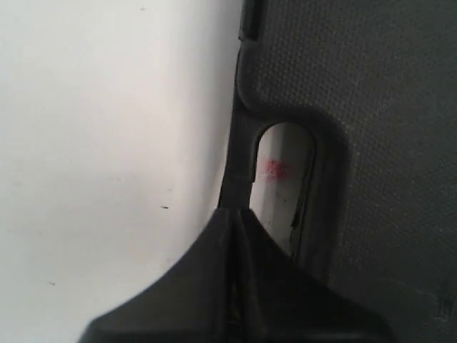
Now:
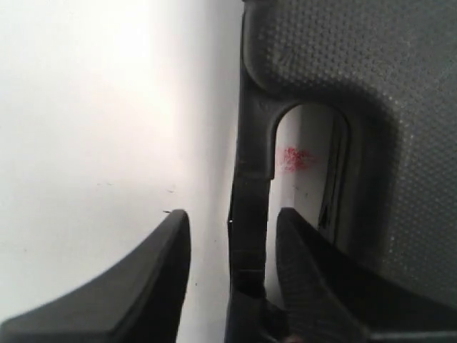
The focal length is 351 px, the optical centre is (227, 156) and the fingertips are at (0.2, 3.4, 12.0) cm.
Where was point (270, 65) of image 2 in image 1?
[254, 91]
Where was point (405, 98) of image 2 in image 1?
[353, 124]
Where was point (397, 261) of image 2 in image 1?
[345, 253]
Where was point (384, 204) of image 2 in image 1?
[336, 207]
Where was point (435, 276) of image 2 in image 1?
[374, 267]
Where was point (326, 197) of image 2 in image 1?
[299, 202]
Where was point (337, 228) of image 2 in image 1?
[302, 226]
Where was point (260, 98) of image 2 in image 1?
[247, 116]
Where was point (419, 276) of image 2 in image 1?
[361, 267]
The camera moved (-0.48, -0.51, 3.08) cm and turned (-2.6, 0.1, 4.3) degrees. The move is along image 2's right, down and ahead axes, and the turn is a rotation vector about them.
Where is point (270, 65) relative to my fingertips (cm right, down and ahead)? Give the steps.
In image 1: (254, 91)
Lens distortion: small
Corrected for the turn = (254, 91) rotated by (2.6, -0.1, -4.3) degrees = (248, 73)
Disparity in x = 248 - 270 = -22 px
Pixels from centre = 248 - 227 = 21 px
Depth = (focal length * move right - pixels from centre * move ahead) / disparity = (351 * (-0.48) - 21 * 3.08) / (-22) = (-168.48 - 64.68) / (-22) = -233.16 / (-22) = 10.6 cm
Right of the camera = (x - centre x) * depth / focal length = (270 - 227) * 10.6 / 351 = 1.3 cm
Down from the camera = (y - centre y) * depth / focal length = (65 - 156) * 10.6 / 351 = -2.7 cm
From the fingertips = (right, down, depth) - fingertips = (1.3, -2.7, 10.6) - (0.2, 3.4, 12.0) = (1.1, -6.1, -1.4) cm
Between the fingers? no
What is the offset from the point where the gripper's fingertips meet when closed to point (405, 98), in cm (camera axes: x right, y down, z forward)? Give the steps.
In image 1: (353, 124)
Lens distortion: small
Corrected for the turn = (353, 124) rotated by (2.6, -0.1, -4.3) degrees = (350, 98)
Disparity in x = 350 - 405 = -55 px
Pixels from centre = 350 - 227 = 123 px
Depth = (focal length * move right - pixels from centre * move ahead) / disparity = (351 * (-0.48) - 123 * 3.08) / (-55) = (-168.48 - 378.84) / (-55) = -547.32 / (-55) = 10.0 cm
Right of the camera = (x - centre x) * depth / focal length = (405 - 227) * 10.0 / 351 = 5.1 cm
Down from the camera = (y - centre y) * depth / focal length = (98 - 156) * 10.0 / 351 = -1.7 cm
From the fingertips = (right, down, depth) - fingertips = (5.1, -1.7, 10.0) - (0.2, 3.4, 12.0) = (4.9, -5.1, -2.0) cm
Between the fingers? no
